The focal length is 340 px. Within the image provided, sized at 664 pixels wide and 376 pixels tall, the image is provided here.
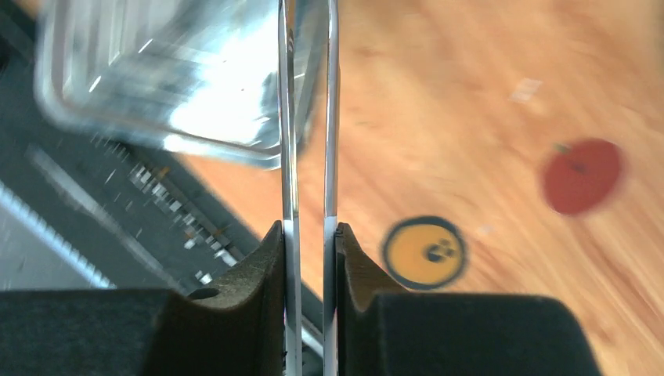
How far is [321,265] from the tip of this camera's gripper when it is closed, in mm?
216

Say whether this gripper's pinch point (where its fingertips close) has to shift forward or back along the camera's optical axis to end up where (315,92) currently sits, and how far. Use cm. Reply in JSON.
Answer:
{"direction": "forward", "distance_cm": 17.3}

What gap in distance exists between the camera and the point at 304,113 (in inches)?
12.79

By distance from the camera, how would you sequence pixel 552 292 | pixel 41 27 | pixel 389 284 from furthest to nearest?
pixel 552 292 > pixel 41 27 > pixel 389 284

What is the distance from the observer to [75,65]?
320 mm

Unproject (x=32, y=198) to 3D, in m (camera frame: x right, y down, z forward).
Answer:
(-0.303, 0.013, 0.341)

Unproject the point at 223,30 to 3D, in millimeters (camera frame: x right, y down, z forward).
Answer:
(-98, -146, 313)

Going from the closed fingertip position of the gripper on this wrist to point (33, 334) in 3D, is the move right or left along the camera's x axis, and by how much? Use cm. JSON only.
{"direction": "left", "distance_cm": 2.2}

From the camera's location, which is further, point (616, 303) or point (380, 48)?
point (616, 303)

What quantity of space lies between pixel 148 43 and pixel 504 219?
15.47 inches

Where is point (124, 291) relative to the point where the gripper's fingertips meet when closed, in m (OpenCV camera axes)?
(-0.015, -0.009, -0.115)

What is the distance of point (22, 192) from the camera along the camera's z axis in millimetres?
340

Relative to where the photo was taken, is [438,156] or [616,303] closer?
[438,156]

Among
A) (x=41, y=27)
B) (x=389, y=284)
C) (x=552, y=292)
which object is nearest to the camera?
(x=389, y=284)

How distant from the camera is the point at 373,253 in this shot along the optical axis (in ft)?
1.165

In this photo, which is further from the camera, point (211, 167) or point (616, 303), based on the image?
point (616, 303)

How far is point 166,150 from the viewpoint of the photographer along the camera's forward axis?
334mm

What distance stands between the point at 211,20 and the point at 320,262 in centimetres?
25.9

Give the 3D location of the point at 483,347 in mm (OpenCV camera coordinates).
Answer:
(14, 15, 31)

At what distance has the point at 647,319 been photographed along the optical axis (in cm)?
36.9

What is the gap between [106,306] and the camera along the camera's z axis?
0.033 meters

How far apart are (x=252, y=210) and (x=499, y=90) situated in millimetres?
270

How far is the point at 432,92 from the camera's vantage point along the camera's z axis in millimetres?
324

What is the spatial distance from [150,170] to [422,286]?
0.308 m

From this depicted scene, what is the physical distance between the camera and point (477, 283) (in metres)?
0.361

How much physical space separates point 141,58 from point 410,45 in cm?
25.6

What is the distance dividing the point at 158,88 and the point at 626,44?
17.59 inches
